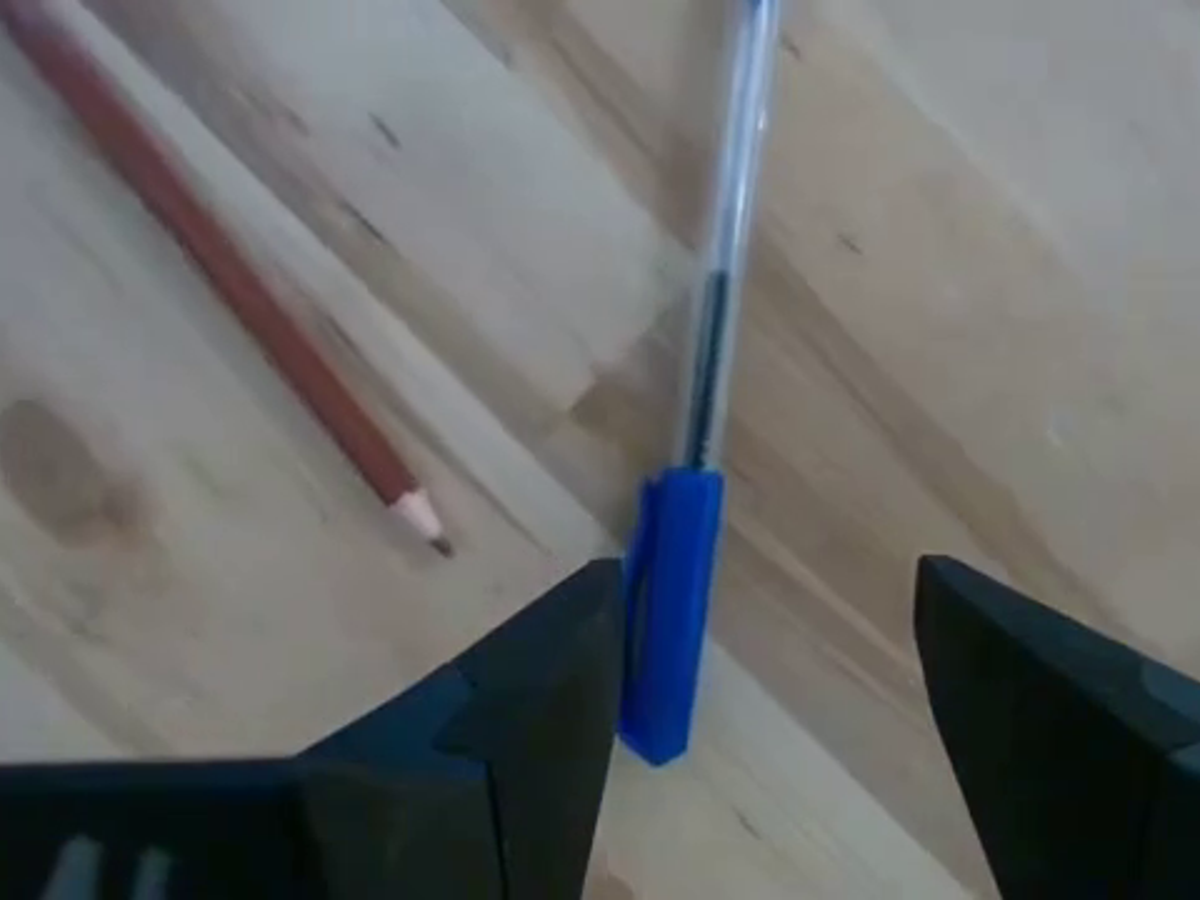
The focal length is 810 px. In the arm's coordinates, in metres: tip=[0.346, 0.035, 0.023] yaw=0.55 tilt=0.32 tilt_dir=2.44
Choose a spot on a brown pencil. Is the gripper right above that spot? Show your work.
Brown pencil: pixel (213, 251)
Going straight down, the gripper lands at: (780, 548)
Offset right in the picture ≈ -0.099 m
Offset up in the picture ≈ 0.051 m
Picture right, in the arm's axes = (cos(yaw), sin(yaw)) = (cos(0.55), sin(0.55)) = (0.853, 0.523)
Picture up, in the arm's axes = (-sin(yaw), cos(yaw)) = (-0.523, 0.853)
Move = offset right × picture right + offset up × picture up = -0.099 × (0.853, 0.523) + 0.051 × (-0.523, 0.853) = (-0.111, -0.008) m
Target = tip + move = (0.346, 0.035) + (-0.111, -0.008) = (0.235, 0.027) m
Length of the move = √((-0.111)² + (-0.008)²) = 0.111 m
Lined up (within 0.02 m)? 0.111 ≥ 0.02, so no
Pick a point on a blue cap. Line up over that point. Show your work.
Blue cap: pixel (668, 601)
Going straight down, the gripper lands at: (780, 548)
Offset right in the picture ≈ -0.019 m
Offset up in the picture ≈ -0.007 m
Picture right, in the arm's axes = (cos(yaw), sin(yaw)) = (cos(0.55), sin(0.55)) = (0.853, 0.523)
Picture up, in the arm's axes = (-sin(yaw), cos(yaw)) = (-0.523, 0.853)
Move = offset right × picture right + offset up × picture up = -0.019 × (0.853, 0.523) + (-0.007) × (-0.523, 0.853) = (-0.013, -0.016) m
Target = tip + move = (0.346, 0.035) + (-0.013, -0.016) = (0.333, 0.019) m
Length of the move = √((-0.013)² + (-0.016)²) = 0.021 m
Lined up before moving (within 0.02 m)? 0.021 ≥ 0.02, so no
